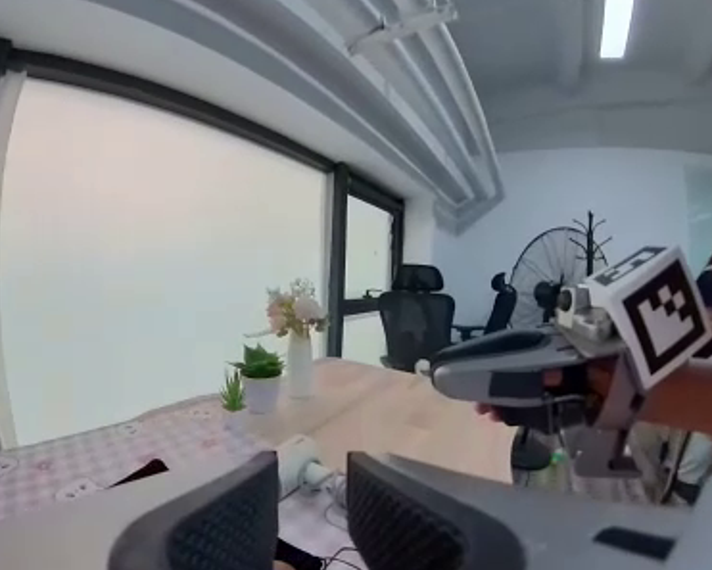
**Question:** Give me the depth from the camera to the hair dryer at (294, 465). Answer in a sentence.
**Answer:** Judging by eye, the hair dryer at (294, 465) is 0.38 metres from the camera.

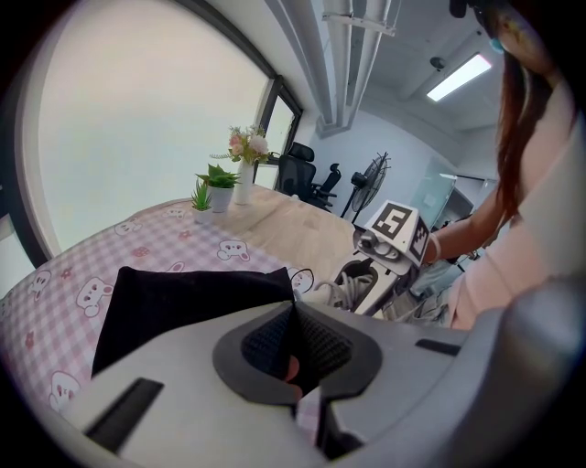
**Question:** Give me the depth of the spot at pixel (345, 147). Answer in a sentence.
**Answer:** Judging by eye, the spot at pixel (345, 147) is 2.56 metres from the camera.

